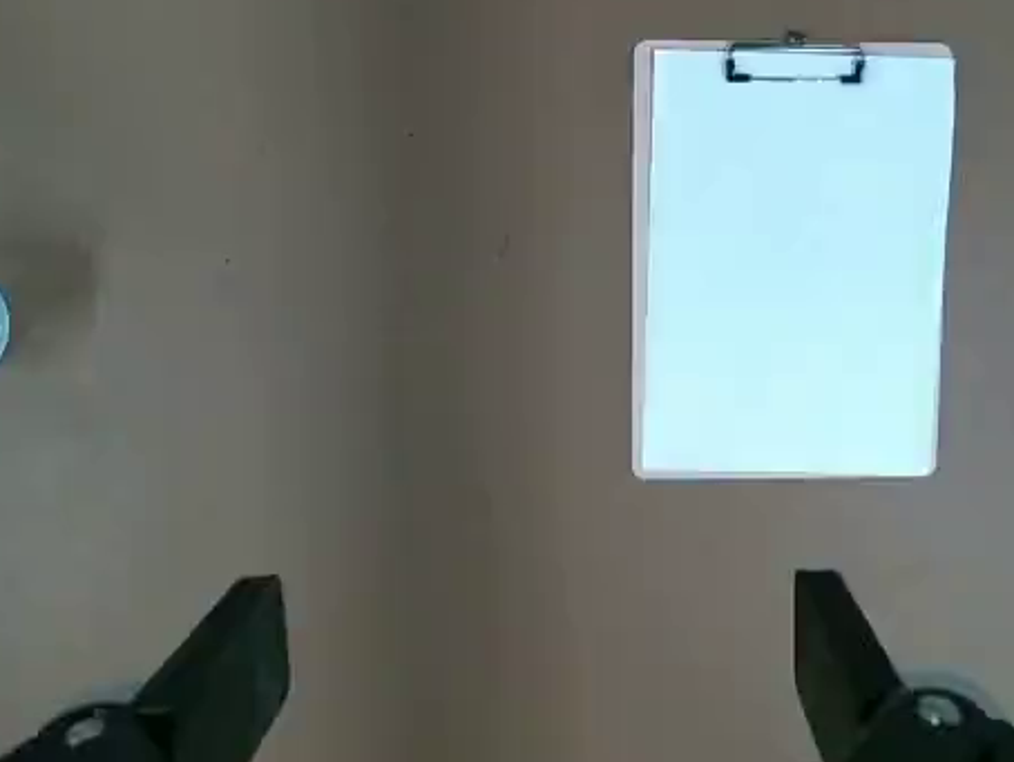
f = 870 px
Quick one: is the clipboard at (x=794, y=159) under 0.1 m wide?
No
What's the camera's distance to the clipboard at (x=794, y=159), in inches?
I'd estimate 23.8 in.
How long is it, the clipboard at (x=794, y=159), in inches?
close to 12.3 in
